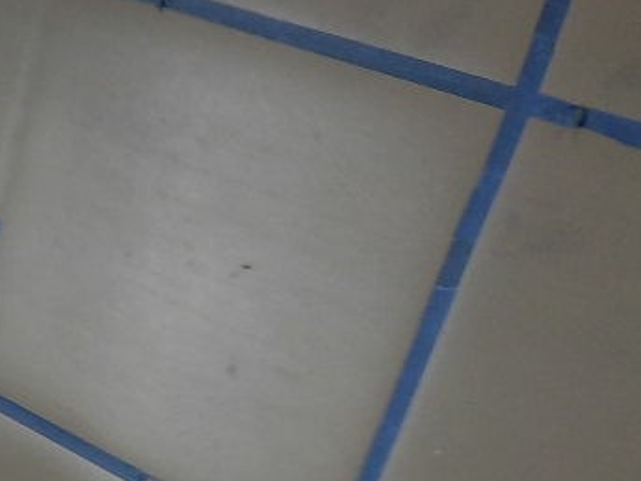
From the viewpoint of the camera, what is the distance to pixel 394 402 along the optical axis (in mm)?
396

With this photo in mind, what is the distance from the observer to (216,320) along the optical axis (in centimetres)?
42.6

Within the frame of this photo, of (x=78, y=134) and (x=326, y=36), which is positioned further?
(x=78, y=134)

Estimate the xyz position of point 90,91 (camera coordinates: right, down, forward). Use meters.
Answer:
(-0.119, -0.077, 0.445)

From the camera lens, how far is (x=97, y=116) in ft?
1.458

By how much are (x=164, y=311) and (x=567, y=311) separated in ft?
0.641

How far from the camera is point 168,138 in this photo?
431mm

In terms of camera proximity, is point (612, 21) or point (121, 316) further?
point (121, 316)

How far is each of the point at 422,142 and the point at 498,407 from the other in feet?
0.398

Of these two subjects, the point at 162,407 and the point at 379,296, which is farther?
the point at 162,407

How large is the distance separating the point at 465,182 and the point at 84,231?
20.1 cm

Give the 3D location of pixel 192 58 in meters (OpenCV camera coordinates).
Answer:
(-0.063, -0.089, 0.424)

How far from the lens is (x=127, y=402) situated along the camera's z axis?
1.463 feet

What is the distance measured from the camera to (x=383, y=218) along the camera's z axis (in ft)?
1.294

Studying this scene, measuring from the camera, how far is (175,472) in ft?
1.436

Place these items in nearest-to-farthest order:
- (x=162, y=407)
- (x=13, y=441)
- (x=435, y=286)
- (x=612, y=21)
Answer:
(x=612, y=21) < (x=435, y=286) < (x=162, y=407) < (x=13, y=441)

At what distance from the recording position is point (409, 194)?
0.390m

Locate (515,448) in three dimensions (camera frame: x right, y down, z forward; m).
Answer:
(0.085, 0.091, 0.379)

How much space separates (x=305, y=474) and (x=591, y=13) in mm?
240

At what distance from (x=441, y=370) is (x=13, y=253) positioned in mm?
243

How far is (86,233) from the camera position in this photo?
45.0 cm

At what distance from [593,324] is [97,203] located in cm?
25.0

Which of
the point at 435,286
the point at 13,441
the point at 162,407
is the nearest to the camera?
the point at 435,286
